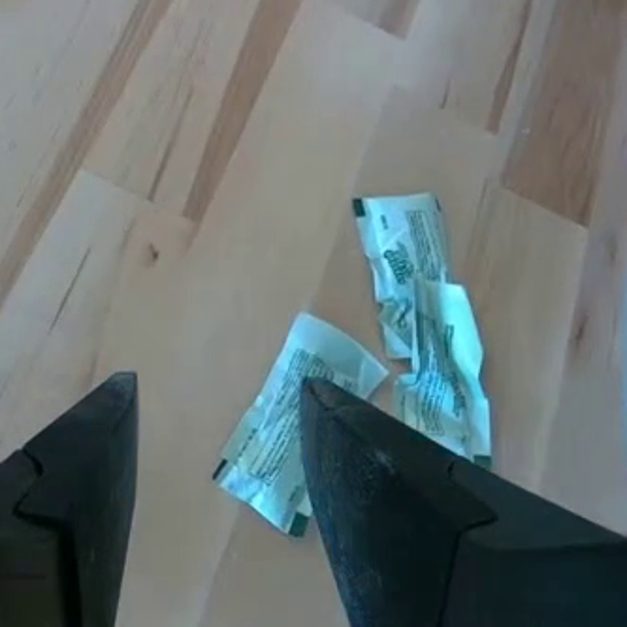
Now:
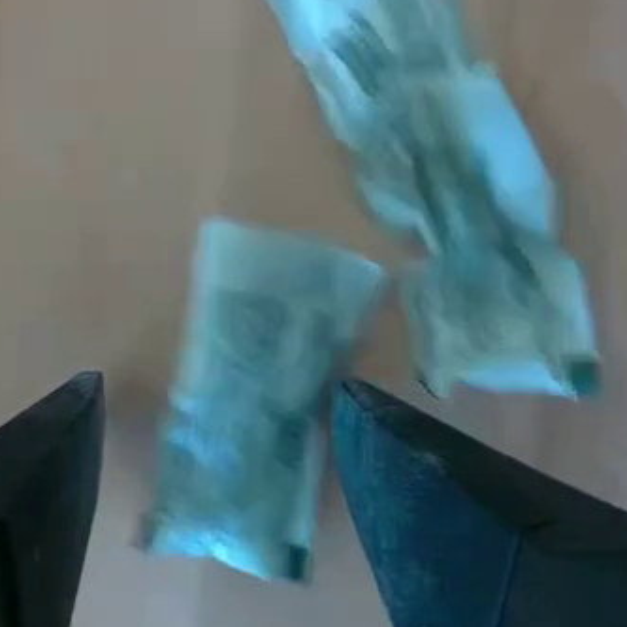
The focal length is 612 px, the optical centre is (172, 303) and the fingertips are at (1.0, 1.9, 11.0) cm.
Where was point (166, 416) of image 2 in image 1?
[249, 408]
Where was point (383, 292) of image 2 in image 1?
[385, 386]
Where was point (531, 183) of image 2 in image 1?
[473, 352]
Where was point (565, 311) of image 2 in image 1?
[478, 428]
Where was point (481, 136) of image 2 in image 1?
[451, 318]
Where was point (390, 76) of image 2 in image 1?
[410, 275]
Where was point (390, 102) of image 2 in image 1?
[408, 289]
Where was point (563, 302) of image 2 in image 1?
[478, 423]
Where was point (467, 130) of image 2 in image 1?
[444, 312]
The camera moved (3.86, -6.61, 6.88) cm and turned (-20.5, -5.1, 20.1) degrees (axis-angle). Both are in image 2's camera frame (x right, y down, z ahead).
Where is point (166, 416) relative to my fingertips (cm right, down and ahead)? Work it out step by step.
Same point in image 1: (249, 408)
Lens distortion: small
With the camera's turn undone = (249, 408) rotated by (20.5, 5.1, -20.1) degrees = (299, 147)
Disparity in y = 147 - 416 = -269 px
Pixels from centre = 147 - 303 = -156 px
Depth = (focal length * move down - pixels from centre * move ahead) / disparity = (612 * (-6.61) - (-156) * 6.88) / (-269) = (-4045.32 - (-1073.28)) / (-269) = -2972.04 / (-269) = 11.0 cm
Right of the camera = (x - centre x) * depth / focal length = (166 - 172) * 11.0 / 612 = -0.1 cm
Down from the camera = (y - centre y) * depth / focal length = (416 - 303) * 11.0 / 612 = 2.0 cm
Offset = (right, down, depth) - fingertips = (-0.1, 2.0, 11.0) - (1.0, 1.9, 11.0) = (-1.1, 0.1, 0.0) cm
Between the fingers? yes
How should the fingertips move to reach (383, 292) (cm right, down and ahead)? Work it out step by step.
Same point in image 1: (385, 386)
Lens distortion: small
With the camera's turn undone = (385, 386) rotated by (20.5, 5.1, -20.1) degrees = (434, 72)
Disparity in y = 72 - 292 = -220 px
Pixels from centre = 72 - 303 = -231 px
Depth = (focal length * move down - pixels from centre * move ahead) / disparity = (612 * (-6.61) - (-231) * 6.88) / (-220) = (-4045.32 - (-1589.28)) / (-220) = -2456.04 / (-220) = 11.2 cm
Right of the camera = (x - centre x) * depth / focal length = (383 - 172) * 11.2 / 612 = 3.9 cm
Down from the camera = (y - centre y) * depth / focal length = (292 - 303) * 11.2 / 612 = -0.2 cm
Offset = (right, down, depth) - fingertips = (3.9, -0.2, 11.2) - (1.0, 1.9, 11.0) = (2.9, -2.1, 0.2) cm
Between the fingers? no
